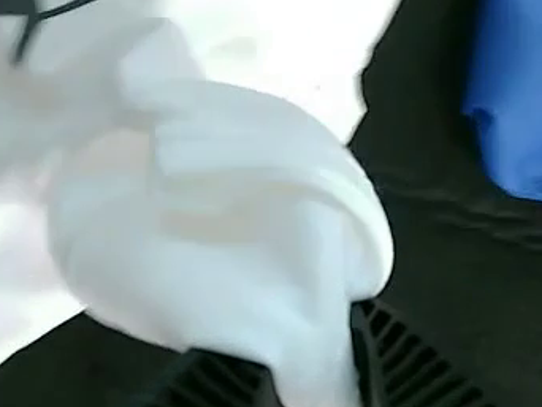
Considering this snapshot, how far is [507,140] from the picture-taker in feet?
0.91

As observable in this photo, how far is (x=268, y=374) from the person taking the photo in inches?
4.39

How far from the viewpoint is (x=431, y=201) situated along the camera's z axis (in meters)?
0.30

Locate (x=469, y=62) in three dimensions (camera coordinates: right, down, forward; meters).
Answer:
(0.085, -0.060, 0.299)

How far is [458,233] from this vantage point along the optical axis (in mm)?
301

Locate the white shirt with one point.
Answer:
(168, 59)

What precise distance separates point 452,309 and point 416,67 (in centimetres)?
10.4

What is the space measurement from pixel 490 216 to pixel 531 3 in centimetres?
9.0

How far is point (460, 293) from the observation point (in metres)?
0.30

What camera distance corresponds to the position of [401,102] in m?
0.30

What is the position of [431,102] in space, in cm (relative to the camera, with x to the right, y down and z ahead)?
(6.8, -4.3, 30.0)

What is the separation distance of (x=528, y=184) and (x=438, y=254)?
48 mm

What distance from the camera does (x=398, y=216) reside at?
29.8 cm

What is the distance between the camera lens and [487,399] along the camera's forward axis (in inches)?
3.80

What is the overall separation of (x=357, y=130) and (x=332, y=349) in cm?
18.7
